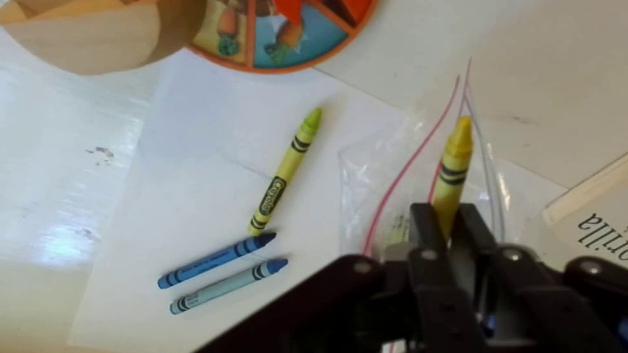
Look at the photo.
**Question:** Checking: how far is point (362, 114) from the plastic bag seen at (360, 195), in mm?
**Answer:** 53 mm or so.

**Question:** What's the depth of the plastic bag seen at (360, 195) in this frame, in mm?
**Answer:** Around 255 mm.

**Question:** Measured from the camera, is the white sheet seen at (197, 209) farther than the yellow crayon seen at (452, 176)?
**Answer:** Yes

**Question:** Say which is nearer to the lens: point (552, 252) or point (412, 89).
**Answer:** I'd say point (412, 89).

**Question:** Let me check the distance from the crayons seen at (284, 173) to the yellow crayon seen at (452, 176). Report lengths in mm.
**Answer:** Estimated: 107 mm.

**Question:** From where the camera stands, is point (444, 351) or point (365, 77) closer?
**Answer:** Point (444, 351) is closest.

